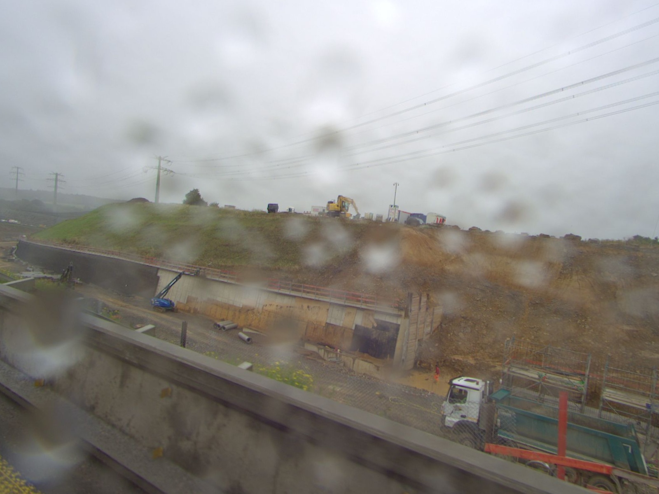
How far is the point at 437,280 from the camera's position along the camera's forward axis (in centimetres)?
4829

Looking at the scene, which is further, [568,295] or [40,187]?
[568,295]

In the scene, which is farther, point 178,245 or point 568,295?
point 178,245

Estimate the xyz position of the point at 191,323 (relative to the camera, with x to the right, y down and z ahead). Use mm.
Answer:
(-16617, 8904, 49188)

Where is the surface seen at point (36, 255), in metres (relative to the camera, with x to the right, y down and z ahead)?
(-8.74, 0.25, 12.31)

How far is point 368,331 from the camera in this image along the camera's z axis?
132 feet

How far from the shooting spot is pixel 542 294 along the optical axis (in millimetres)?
46984

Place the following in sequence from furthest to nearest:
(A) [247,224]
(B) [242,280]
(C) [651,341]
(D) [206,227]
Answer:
(D) [206,227] > (A) [247,224] > (B) [242,280] > (C) [651,341]

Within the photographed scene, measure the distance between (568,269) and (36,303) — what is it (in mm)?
54822

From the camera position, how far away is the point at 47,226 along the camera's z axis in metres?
12.4

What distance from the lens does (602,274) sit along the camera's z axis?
4857cm

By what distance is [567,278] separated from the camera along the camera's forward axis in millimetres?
48162

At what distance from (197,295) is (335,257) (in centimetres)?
2100

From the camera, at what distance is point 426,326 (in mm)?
43217

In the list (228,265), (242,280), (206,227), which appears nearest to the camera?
(242,280)

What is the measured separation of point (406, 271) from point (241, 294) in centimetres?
2157

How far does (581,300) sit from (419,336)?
19268mm

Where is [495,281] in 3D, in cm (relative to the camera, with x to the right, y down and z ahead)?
(2127, 423, 5139)

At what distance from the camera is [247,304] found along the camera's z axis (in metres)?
51.5

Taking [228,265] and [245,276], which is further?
[228,265]

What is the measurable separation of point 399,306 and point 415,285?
25.8ft

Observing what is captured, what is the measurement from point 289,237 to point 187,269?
1742 centimetres

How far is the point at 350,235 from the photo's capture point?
58.3 meters
